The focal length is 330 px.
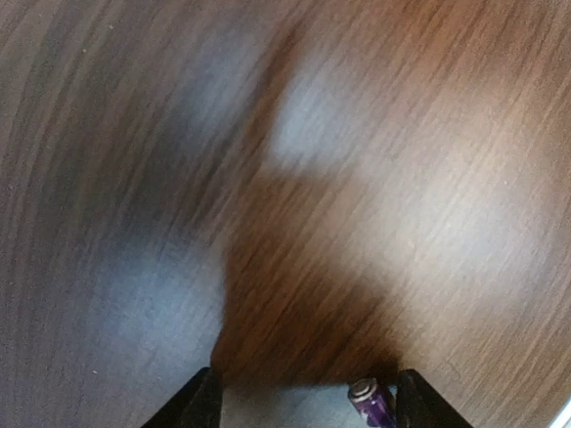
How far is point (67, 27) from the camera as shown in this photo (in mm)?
85

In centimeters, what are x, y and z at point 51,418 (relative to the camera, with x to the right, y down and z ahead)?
(-10.8, 9.1, 10.4)

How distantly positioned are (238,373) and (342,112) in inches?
3.34

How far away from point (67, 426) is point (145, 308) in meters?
0.084

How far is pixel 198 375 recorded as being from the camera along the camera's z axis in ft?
0.281

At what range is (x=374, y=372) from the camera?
0.309 ft

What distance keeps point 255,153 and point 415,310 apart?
0.066m

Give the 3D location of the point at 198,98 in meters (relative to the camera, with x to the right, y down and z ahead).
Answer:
(-0.025, -0.032, 0.087)

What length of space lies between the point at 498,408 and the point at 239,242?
0.390 feet

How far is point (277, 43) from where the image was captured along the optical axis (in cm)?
8.4

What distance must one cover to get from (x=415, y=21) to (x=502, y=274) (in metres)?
0.084

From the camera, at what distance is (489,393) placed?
3.73 inches

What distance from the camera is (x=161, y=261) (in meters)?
0.092

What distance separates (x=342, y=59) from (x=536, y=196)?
0.077 m

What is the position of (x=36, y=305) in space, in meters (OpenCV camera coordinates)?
(-0.094, 0.034, 0.097)

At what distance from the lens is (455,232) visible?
0.291 feet

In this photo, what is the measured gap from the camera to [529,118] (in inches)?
3.30

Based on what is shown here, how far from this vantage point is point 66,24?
0.085m
